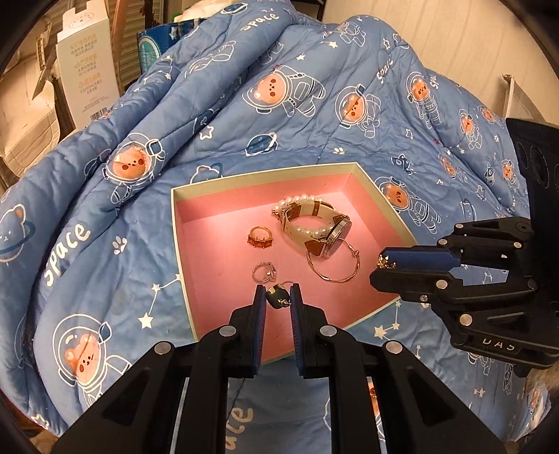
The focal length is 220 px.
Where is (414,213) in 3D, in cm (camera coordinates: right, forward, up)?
(19.2, 26.1, 3.1)

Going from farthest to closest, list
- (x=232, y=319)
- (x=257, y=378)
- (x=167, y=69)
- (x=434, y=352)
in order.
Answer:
(x=167, y=69)
(x=434, y=352)
(x=257, y=378)
(x=232, y=319)

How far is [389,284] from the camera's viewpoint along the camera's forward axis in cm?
11.7

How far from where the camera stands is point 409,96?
30.6cm

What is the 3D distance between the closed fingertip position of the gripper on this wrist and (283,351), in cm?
6.0

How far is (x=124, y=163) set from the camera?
6.93 inches

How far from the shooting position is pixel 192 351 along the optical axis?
7.2 cm

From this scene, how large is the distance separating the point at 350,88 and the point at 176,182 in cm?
29.1

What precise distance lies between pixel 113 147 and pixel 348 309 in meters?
0.30

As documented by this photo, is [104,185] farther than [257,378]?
Yes

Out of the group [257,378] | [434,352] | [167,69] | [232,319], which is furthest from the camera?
[167,69]

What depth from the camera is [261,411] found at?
119 mm

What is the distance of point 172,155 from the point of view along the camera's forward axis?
219 millimetres

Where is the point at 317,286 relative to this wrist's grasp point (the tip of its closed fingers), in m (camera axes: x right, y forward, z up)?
(0.035, 0.057, -0.012)

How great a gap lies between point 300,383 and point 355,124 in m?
0.36

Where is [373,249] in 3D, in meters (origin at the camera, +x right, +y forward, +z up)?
(0.103, 0.219, -0.016)

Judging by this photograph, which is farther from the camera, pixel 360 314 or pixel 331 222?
pixel 331 222

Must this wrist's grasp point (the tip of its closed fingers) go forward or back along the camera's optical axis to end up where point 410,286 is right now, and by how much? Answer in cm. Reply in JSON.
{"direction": "back", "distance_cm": 2.7}

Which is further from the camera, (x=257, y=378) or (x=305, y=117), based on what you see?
(x=305, y=117)

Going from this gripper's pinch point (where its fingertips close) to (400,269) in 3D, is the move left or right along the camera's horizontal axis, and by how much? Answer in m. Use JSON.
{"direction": "right", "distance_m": 0.074}

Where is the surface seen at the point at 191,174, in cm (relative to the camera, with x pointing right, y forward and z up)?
(-10.5, 23.5, 7.3)

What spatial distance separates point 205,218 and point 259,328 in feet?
0.50

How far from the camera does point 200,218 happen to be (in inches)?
8.12

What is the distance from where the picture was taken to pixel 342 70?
0.798 ft

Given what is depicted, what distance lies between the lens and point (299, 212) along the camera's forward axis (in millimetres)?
217

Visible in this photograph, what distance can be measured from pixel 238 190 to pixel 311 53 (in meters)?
0.23
